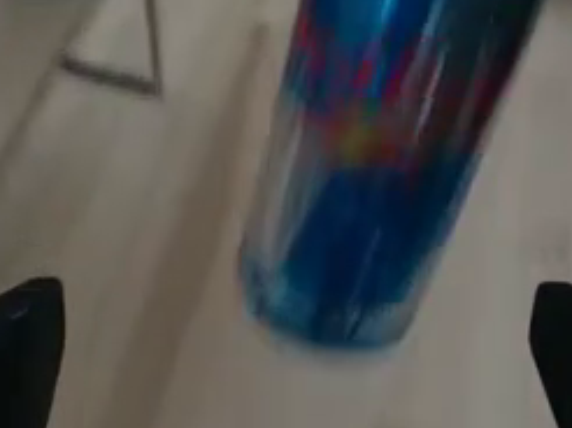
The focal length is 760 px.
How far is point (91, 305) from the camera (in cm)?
42.3
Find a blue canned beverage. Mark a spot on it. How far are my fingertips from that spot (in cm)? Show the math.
Where the fingertips would meet: pixel (307, 319), depth: about 11.0 cm
Blue canned beverage: pixel (415, 15), depth: about 15.0 cm
Ahead = object depth - fingertip depth = 15.0 - 11.0 = 4.0 cm
Right of the fingertips: about 2.5 cm
Down from the fingertips: about -5.3 cm
Distance = sqrt(ahead^2 + right^2 + down^2) = sqrt(4.0^2 + 2.5^2 + (-5.3)^2) = 7.1 cm
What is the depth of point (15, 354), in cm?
8.7
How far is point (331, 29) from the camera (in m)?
0.160
